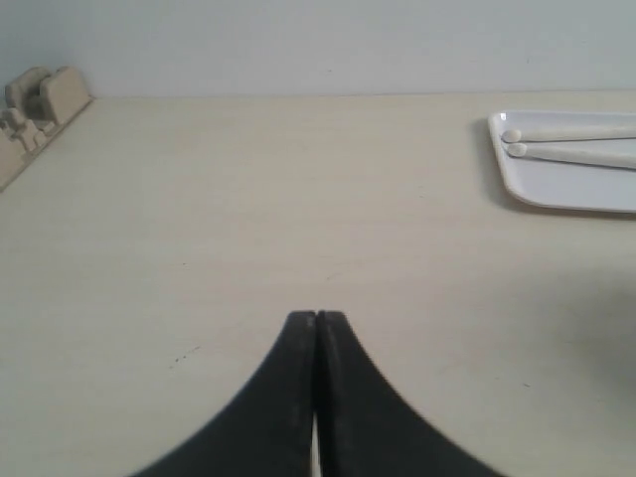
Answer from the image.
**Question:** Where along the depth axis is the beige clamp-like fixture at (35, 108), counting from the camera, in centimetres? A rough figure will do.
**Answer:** About 62 cm.

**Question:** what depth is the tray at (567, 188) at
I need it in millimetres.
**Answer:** 462 mm, roughly.

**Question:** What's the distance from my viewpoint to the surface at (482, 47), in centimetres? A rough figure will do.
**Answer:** Roughly 62 cm.

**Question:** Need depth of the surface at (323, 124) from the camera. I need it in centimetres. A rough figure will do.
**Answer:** I'd say 60 cm.

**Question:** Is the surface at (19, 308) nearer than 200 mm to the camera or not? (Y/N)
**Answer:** N.

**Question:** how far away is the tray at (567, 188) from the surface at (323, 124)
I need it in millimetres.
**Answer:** 277 mm or so.

